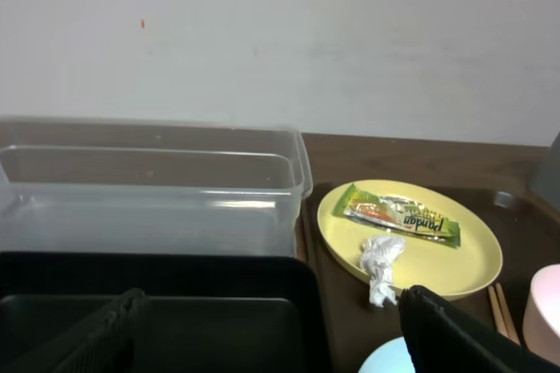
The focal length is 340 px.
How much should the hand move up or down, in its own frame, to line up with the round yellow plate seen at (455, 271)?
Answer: You'd move 15.2 centimeters down.
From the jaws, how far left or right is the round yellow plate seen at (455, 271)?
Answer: 17.8 centimeters right, more or less.
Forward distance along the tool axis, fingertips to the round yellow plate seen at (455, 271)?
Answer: 19.2 centimeters or so.
